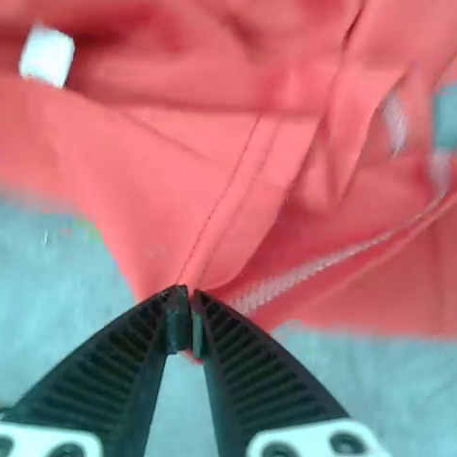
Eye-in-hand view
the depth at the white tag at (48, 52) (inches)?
Approx. 6.1 in.
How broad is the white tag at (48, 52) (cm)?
Approx. 1.8 cm.
